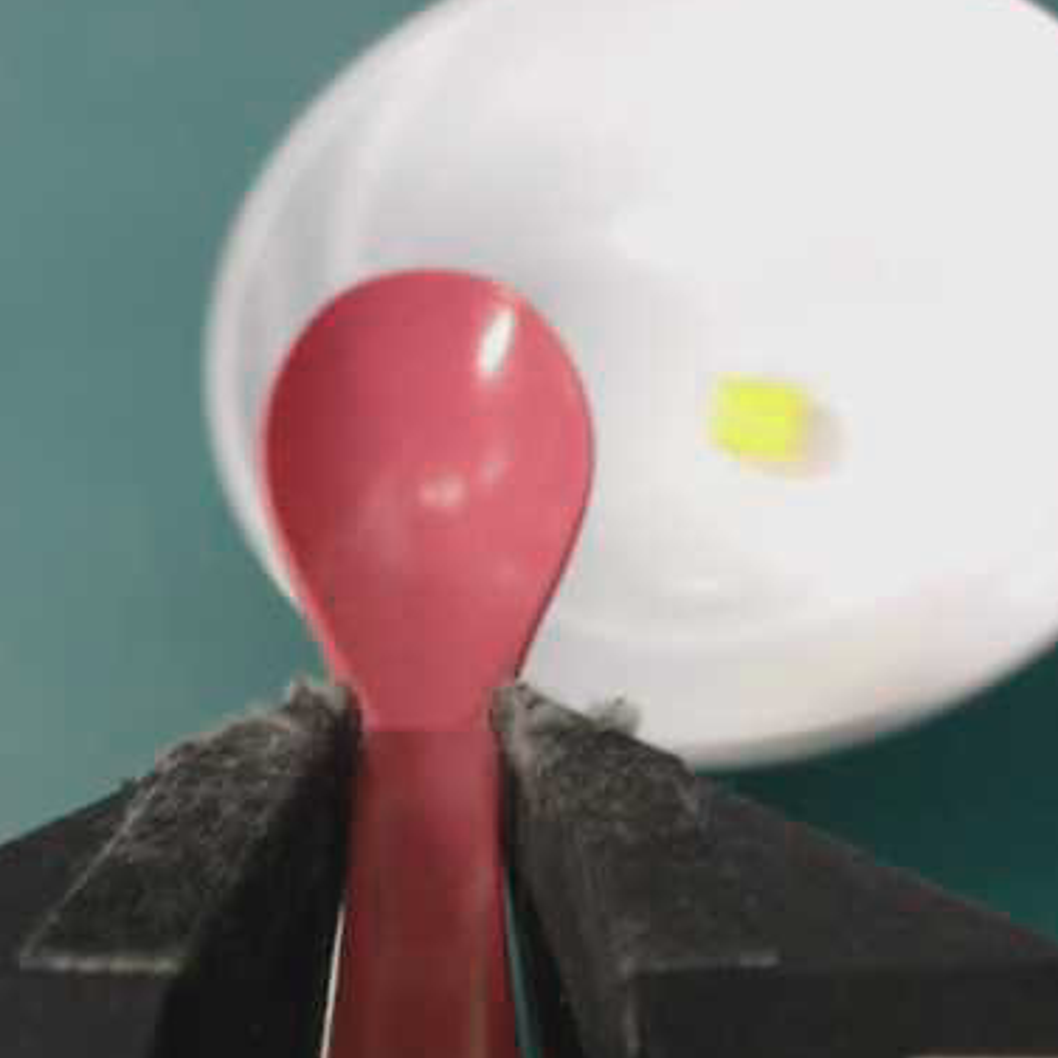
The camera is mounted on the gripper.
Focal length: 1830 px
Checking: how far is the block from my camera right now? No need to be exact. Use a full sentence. The z-distance from the camera to the block is 33 centimetres.
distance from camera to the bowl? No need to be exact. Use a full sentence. The camera's distance to the bowl comes out to 32 centimetres.
